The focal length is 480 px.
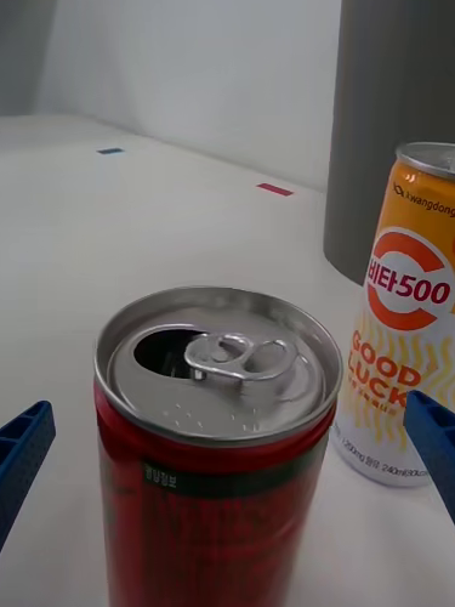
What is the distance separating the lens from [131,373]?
0.10 meters

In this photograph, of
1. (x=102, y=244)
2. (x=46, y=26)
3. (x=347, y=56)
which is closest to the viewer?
(x=347, y=56)

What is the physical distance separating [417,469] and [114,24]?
0.75 m

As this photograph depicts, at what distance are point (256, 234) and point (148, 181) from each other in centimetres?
18.1

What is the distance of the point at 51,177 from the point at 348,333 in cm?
39.0

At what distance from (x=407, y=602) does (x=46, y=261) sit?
0.30 m

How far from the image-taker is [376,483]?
207 mm

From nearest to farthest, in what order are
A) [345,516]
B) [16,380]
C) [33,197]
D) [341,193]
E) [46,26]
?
[345,516] → [16,380] → [341,193] → [33,197] → [46,26]

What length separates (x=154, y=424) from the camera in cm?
8.3

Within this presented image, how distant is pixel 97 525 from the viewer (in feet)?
0.60

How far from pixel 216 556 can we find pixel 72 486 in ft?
0.39

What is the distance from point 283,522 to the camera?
0.327 feet

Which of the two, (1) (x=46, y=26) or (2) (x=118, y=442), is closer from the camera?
(2) (x=118, y=442)

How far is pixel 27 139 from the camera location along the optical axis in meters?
0.67

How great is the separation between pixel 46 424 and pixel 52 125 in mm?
734

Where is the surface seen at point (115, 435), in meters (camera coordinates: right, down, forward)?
(-0.021, 0.025, 0.091)

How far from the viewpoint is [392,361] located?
0.17m

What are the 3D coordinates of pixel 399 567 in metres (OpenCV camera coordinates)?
(0.062, 0.095, 0.177)

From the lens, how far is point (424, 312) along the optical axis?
16.0cm

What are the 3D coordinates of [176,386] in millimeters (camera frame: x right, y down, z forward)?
(-10, 16, 94)

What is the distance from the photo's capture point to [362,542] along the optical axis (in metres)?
0.18

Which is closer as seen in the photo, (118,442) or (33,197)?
(118,442)
